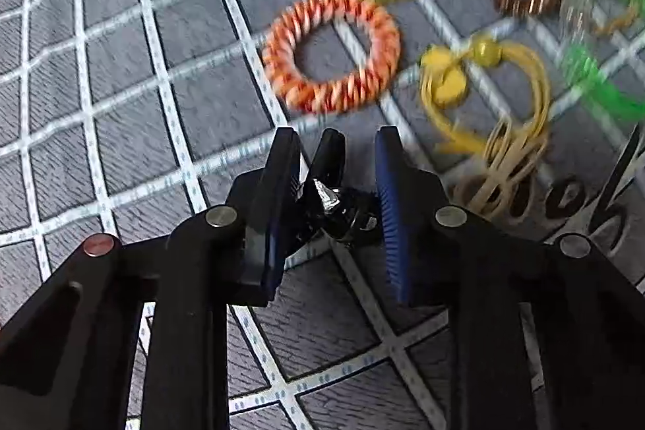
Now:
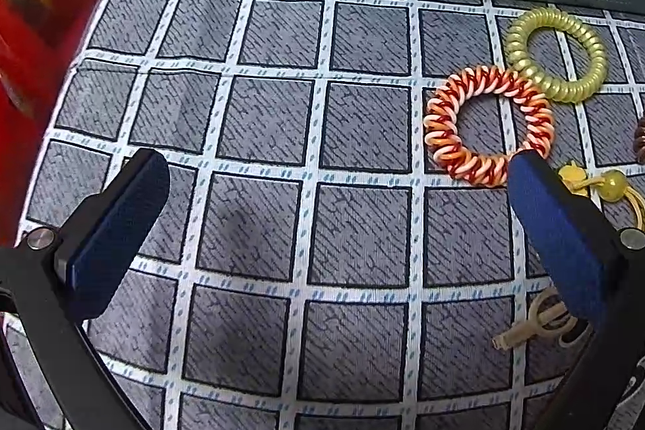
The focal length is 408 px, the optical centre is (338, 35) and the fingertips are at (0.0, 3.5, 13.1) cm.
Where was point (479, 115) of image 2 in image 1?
[319, 45]
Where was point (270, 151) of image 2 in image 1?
[147, 168]
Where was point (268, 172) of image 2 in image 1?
[154, 187]
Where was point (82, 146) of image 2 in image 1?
[9, 244]
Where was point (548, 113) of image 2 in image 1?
[385, 13]
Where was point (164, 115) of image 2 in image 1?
[54, 181]
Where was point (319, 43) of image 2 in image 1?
[150, 51]
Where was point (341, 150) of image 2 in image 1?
[205, 137]
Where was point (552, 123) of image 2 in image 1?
[395, 21]
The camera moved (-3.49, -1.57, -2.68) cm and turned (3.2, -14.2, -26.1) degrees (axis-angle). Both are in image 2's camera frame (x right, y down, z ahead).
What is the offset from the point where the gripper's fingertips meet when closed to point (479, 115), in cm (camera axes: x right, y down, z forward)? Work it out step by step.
In image 1: (319, 45)
Lens distortion: too large to triangulate
Depth by eye ≈ 16.1 cm
Right of the camera ≈ 5.9 cm
Down from the camera ≈ 3.3 cm
Offset = (right, down, depth) − fingertips = (5.9, 3.3, 16.1) − (0.0, 3.5, 13.1) = (5.9, -0.2, 3.0) cm
Is that point where the fingertips would close? no
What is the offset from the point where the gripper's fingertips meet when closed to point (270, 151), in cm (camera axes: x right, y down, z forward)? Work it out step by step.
In image 1: (147, 168)
Lens distortion: too large to triangulate
Depth by eye ≈ 14.8 cm
Right of the camera ≈ -2.6 cm
Down from the camera ≈ 4.4 cm
Offset = (right, down, depth) − fingertips = (-2.6, 4.4, 14.8) − (0.0, 3.5, 13.1) = (-2.6, 0.9, 1.7) cm
Is that point where the fingertips would close? maybe
